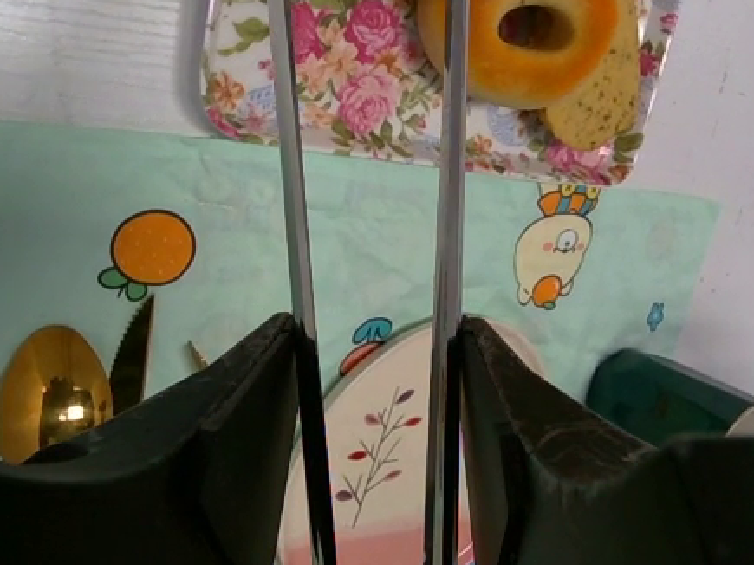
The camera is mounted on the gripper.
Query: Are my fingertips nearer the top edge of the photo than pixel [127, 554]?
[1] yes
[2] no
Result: [1]
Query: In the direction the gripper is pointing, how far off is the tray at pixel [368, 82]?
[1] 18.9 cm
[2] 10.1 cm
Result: [1]
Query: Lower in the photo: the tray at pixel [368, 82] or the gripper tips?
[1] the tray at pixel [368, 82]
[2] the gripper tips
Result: [2]
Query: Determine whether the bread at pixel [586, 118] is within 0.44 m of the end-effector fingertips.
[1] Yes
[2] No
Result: [1]
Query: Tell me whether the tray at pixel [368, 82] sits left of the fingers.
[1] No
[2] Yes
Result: [2]
